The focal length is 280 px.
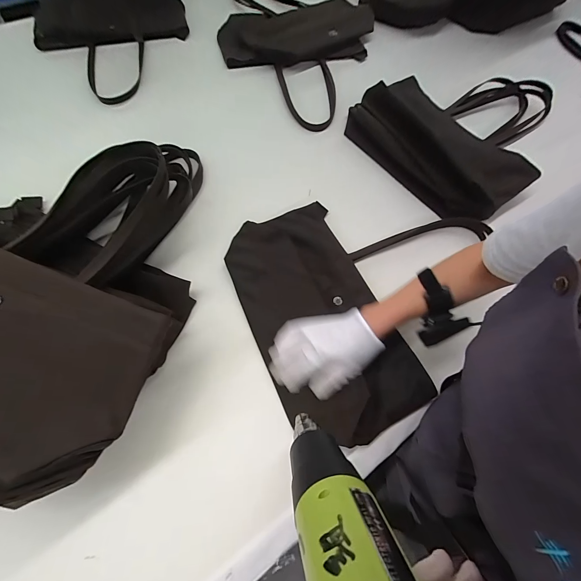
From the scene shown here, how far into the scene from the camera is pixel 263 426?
419 mm

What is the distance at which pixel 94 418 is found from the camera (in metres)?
0.311

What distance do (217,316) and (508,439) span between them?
40.0 cm

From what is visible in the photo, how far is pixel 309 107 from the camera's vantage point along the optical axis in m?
0.829

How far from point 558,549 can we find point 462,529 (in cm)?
18.0

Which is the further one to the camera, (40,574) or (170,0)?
(170,0)

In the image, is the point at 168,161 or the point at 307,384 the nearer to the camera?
the point at 307,384

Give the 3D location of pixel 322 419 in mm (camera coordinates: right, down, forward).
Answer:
(47, 191, 415)

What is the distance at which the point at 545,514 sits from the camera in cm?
16.8

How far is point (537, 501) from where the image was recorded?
0.571 ft

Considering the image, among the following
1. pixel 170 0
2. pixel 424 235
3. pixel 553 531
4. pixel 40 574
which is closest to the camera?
pixel 553 531

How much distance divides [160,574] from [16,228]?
0.575 m

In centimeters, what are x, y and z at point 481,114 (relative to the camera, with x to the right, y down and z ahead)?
(49.1, -45.3, 71.9)

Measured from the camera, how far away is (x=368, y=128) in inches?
24.13

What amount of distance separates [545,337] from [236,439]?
38.4 cm

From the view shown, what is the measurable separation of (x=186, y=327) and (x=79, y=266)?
203 mm

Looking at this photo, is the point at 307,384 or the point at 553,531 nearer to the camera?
the point at 553,531

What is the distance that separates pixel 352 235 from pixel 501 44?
37.88 inches

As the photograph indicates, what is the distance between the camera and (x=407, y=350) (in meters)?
0.435

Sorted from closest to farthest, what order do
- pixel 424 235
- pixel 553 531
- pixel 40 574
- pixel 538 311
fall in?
1. pixel 553 531
2. pixel 538 311
3. pixel 40 574
4. pixel 424 235

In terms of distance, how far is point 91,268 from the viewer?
423 millimetres

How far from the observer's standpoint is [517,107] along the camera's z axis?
732 mm

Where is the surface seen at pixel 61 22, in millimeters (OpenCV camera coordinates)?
(-665, -779, 814)
